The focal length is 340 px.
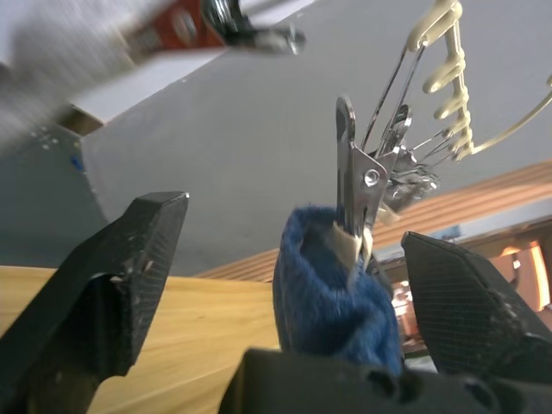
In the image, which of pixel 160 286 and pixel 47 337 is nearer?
pixel 47 337

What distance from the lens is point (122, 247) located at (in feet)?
0.226

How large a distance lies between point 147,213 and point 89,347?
0.099 ft

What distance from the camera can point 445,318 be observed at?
8.3 centimetres

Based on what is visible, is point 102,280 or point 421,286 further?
point 421,286

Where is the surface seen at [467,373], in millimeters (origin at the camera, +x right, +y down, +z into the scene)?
(43, 37, 74)

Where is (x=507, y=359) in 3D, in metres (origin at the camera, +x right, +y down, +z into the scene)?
(0.048, 0.031, 0.069)

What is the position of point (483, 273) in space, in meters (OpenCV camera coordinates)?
(0.048, 0.016, 0.078)

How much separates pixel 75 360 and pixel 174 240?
37mm

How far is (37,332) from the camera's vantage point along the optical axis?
0.200 ft

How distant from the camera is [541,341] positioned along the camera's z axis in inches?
2.56

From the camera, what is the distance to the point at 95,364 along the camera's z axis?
71mm

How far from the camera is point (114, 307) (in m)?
0.067

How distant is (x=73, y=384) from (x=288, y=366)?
0.156 feet

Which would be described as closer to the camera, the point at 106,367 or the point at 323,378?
the point at 323,378

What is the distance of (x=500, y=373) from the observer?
0.069 meters

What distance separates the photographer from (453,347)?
7.9cm

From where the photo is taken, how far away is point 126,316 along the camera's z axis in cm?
6.8

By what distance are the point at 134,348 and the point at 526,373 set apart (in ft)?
0.266

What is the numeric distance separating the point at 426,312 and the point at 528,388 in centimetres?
3.5
